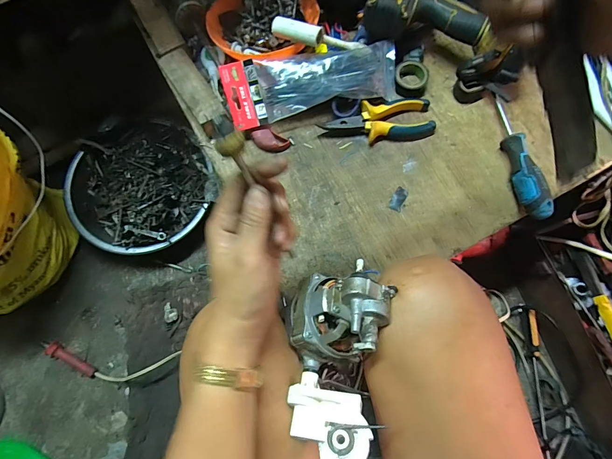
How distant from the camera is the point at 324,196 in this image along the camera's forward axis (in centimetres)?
46.3

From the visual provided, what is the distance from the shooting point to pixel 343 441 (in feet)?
0.991

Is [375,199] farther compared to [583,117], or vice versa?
[375,199]

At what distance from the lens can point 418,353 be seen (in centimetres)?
31.6

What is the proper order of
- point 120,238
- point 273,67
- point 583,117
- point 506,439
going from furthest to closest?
point 120,238, point 273,67, point 506,439, point 583,117

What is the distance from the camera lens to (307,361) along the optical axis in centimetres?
35.5

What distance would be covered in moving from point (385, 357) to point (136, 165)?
23.14 inches

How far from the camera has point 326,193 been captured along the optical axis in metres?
0.464

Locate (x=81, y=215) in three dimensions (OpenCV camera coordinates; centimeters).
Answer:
(-46.9, -2.9, 73.3)

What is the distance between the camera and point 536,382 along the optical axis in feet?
2.206

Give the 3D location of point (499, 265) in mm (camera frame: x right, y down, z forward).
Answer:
(417, 78, 755)

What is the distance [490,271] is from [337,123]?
531 mm

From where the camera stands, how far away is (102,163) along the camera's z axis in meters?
0.737

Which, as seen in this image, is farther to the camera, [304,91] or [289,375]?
[304,91]

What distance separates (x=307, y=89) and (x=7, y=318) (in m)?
0.777

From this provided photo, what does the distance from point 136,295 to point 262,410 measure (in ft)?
1.771

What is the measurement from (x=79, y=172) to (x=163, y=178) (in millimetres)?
220

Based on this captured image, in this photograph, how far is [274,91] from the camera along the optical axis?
45.1 cm

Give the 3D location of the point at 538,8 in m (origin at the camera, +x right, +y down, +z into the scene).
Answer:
(0.111, -0.105, 0.167)

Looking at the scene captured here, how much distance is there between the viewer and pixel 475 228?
0.445 meters

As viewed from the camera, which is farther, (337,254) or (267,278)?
(337,254)

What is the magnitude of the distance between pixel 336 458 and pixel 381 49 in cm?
46.9

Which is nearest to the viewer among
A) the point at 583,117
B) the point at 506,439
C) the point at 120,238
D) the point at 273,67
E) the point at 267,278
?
the point at 583,117
